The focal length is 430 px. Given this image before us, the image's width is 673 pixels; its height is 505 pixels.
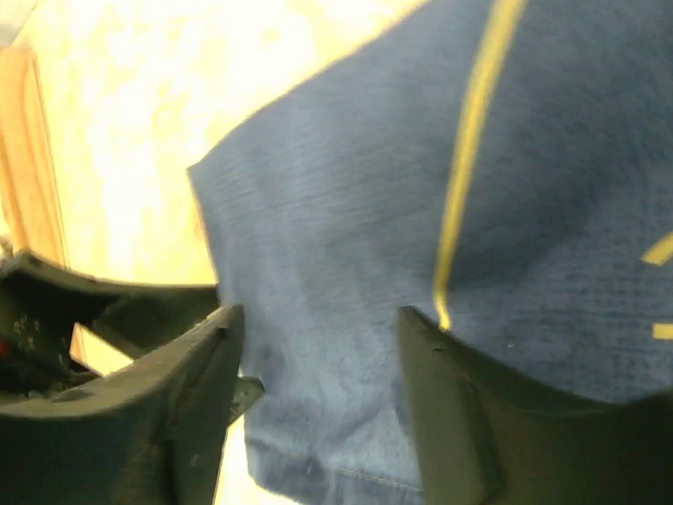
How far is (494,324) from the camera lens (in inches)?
5.49

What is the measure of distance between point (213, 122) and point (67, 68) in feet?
0.917

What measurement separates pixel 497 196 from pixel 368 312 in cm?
7.9

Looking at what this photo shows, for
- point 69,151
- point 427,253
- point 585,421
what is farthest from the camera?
point 69,151

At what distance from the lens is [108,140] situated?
0.400 meters

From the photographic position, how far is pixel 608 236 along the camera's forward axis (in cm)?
11.1

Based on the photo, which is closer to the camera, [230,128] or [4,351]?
[4,351]

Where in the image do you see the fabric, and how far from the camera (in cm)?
(344,262), 17.1 cm

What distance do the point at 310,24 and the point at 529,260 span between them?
6.36 inches

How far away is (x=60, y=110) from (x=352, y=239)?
1.554ft

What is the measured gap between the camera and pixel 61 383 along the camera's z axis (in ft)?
0.720

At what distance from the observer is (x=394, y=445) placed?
169mm

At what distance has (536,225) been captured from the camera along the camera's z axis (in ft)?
0.388

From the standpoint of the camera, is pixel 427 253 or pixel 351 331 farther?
pixel 351 331

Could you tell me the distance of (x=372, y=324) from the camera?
181 millimetres

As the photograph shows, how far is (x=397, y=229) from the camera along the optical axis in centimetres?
14.5

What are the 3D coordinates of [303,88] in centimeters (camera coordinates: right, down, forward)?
(-1.2, -5.8, 15.1)

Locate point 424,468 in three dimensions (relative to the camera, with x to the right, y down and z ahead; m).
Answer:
(0.023, 0.056, 0.110)
